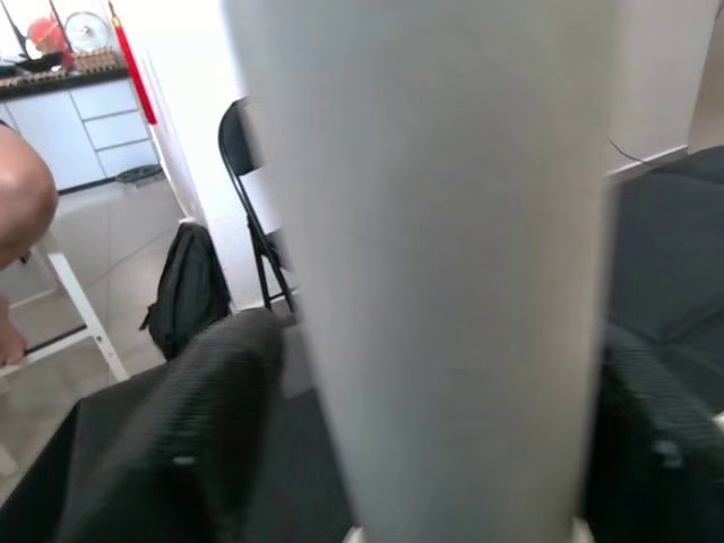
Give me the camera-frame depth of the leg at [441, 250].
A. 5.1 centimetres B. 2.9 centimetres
A
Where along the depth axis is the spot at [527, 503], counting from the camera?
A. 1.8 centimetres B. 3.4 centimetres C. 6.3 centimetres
C
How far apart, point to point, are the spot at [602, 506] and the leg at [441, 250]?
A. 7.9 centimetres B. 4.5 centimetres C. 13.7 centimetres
B
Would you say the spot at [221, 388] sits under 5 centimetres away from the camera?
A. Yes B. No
B
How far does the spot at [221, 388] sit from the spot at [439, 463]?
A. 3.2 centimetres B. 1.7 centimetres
A
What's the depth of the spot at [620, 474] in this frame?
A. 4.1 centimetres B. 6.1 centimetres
B
